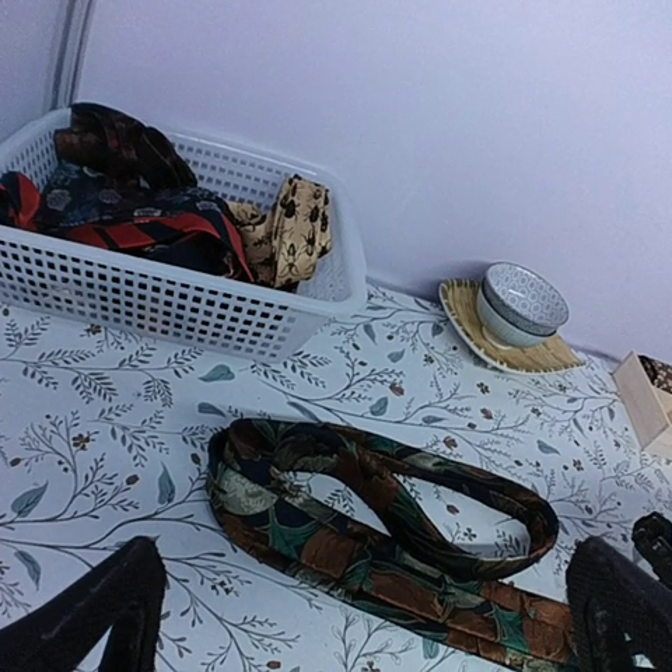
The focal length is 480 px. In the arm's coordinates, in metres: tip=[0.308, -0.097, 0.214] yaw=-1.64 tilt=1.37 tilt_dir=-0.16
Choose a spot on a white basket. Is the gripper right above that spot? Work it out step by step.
White basket: at (44, 273)
Spot straight below the gripper: below the picture
Gap right in the picture ≈ -0.200 m
Gap up in the picture ≈ 0.221 m
Picture right, in the arm's axes = (cos(yaw), sin(yaw)) = (cos(-1.64), sin(-1.64)) = (-0.069, -0.998)
Picture up, in the arm's axes = (-sin(yaw), cos(yaw)) = (0.998, -0.069)
Move = gap right × picture right + gap up × picture up = -0.200 × (-0.069, -0.998) + 0.221 × (0.998, -0.069) = (0.234, 0.184) m
New position = tip + move = (0.308, -0.097) + (0.234, 0.184) = (0.542, 0.087) m
Length of the move = √(0.234² + 0.184²) = 0.298 m
Lined up (within 0.02 m)? 0.298 ≥ 0.02, so no
